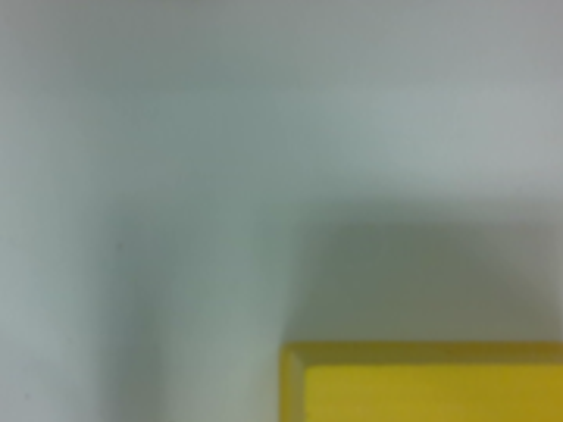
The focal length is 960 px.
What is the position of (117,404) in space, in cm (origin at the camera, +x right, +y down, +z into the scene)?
(-2.8, 3.3, 16.3)

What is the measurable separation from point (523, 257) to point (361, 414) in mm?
50

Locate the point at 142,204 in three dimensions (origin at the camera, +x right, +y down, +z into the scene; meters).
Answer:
(-0.024, -0.001, 0.164)

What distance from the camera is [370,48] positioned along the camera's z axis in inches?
6.65

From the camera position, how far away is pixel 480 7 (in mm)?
171

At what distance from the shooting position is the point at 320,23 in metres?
0.168

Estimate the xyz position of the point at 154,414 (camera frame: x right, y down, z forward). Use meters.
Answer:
(-0.022, 0.035, 0.164)

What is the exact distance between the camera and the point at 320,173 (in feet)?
0.550

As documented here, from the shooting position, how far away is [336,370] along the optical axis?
13.8cm

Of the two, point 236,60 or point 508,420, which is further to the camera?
point 236,60

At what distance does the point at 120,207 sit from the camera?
0.164 m

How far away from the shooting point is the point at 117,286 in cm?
16.3

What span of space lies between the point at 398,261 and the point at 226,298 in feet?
0.101

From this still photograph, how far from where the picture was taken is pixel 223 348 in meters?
0.165

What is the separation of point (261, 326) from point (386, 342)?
2.2cm

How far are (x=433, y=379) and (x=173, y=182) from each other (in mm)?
56

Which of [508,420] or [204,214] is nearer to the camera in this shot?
[508,420]

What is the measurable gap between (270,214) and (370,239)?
0.059ft

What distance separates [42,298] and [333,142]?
0.057 meters

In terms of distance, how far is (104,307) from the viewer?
0.535 ft

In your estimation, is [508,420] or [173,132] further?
[173,132]
